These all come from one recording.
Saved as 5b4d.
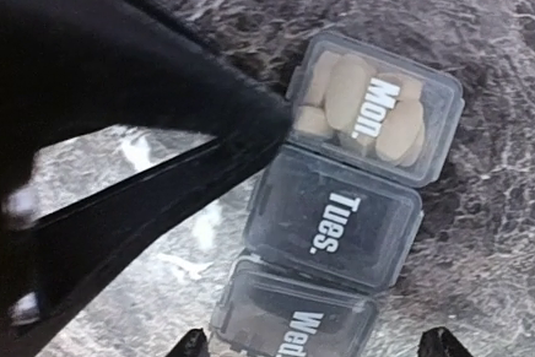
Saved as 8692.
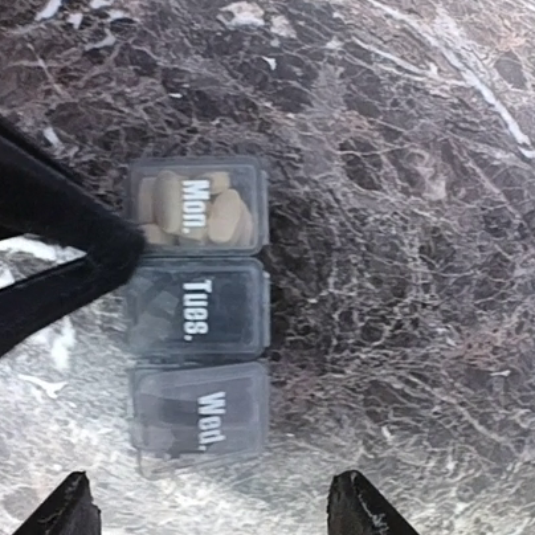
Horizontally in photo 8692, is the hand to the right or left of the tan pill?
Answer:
right
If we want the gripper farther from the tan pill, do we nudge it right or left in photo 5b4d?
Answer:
left
